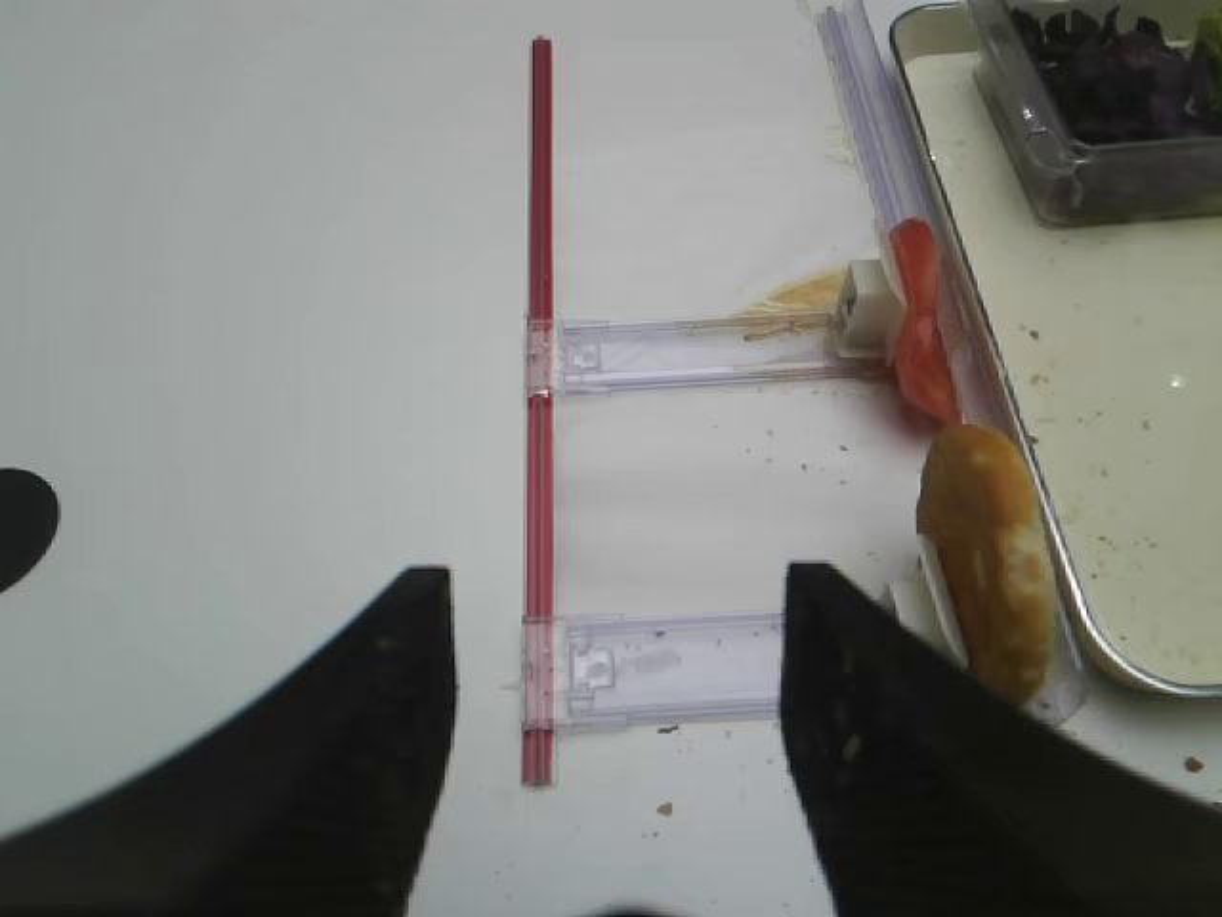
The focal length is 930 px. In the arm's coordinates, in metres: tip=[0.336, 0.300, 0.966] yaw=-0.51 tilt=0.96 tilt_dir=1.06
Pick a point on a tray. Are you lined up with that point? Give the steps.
Tray: at (1096, 323)
Going straight down, the gripper lands at: (614, 873)
Error right in the picture ≈ 0.211 m
Error up in the picture ≈ 0.209 m
Picture right, in the arm's axes = (cos(yaw), sin(yaw)) = (cos(-0.51), sin(-0.51)) = (0.873, -0.488)
Picture up, in the arm's axes = (-sin(yaw), cos(yaw)) = (0.488, 0.873)
Move = error right * picture right + error up * picture up = 0.211 * (0.873, -0.488) + 0.209 * (0.488, 0.873) = (0.286, 0.079) m
Target = tip + move = (0.336, 0.300) + (0.286, 0.079) = (0.622, 0.379) m
Distance to move = sqrt(0.286^2 + 0.079^2) = 0.297 m
Lined up (within 0.02 m)? 0.297 >= 0.02, so no
